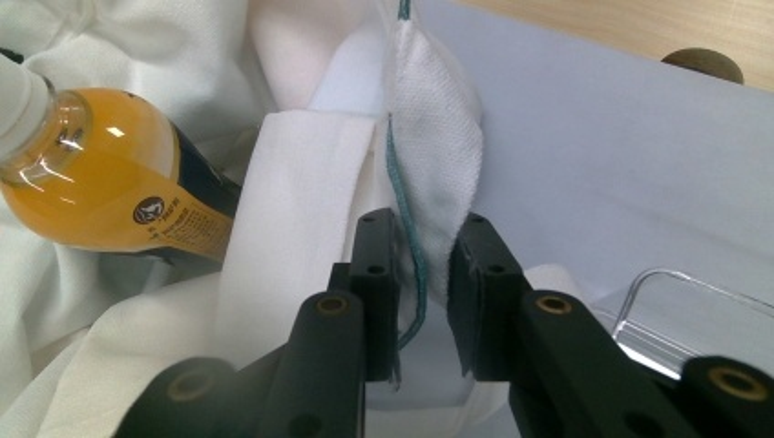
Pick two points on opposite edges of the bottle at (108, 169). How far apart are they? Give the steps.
Physical span ≈ 5.7 cm
Edges: (86, 248), (130, 94)
Apparent span = sqrt((130 - 86)^2 + (248 - 94)^2) = 160 px
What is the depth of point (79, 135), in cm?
12.2
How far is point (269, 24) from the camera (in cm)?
19.4
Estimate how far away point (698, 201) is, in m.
0.215
